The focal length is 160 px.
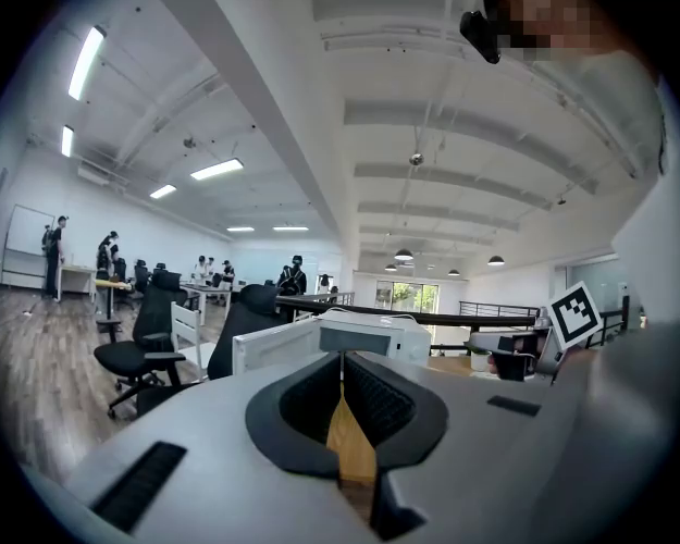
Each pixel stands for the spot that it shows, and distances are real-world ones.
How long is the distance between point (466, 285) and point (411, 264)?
267.2cm

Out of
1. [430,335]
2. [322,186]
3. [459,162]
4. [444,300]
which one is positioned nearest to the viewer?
[430,335]

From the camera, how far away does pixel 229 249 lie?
19.201 ft

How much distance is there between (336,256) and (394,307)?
9.718 ft

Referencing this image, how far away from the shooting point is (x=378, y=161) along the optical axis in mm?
3089

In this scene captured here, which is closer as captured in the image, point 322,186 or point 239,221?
point 322,186

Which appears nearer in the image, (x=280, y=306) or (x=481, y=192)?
(x=280, y=306)

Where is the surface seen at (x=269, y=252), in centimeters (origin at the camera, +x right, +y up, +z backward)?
(-265.6, 71.7, -588.8)

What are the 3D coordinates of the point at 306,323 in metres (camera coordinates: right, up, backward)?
(-0.115, -0.176, -0.539)

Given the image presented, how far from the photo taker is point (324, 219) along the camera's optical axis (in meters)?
2.501

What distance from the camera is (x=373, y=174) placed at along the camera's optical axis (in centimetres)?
335.2

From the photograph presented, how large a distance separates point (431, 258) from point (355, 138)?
18.243 feet

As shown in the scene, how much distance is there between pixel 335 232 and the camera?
3.072m

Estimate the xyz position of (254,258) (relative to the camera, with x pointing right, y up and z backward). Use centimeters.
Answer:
(-324.2, 51.5, -580.0)

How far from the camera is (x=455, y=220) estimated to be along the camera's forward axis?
172.64 inches

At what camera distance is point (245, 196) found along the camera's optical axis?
4.701 meters

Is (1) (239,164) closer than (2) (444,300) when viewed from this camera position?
Yes

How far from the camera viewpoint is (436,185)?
3.387 metres

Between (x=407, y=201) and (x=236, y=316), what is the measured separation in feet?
16.168

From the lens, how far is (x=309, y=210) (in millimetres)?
5364

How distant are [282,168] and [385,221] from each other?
375.9 cm

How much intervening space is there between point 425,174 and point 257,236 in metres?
5.935

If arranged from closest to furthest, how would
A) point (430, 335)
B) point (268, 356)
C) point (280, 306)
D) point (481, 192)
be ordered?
point (268, 356), point (430, 335), point (280, 306), point (481, 192)
